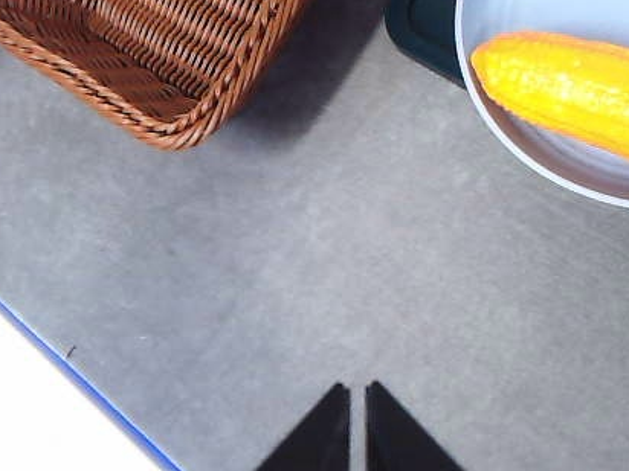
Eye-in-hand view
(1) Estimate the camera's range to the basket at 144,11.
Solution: Approx. 17.2 in.
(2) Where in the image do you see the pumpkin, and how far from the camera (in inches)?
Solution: Can't see any pumpkin.
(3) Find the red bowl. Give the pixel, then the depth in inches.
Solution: Not in frame.
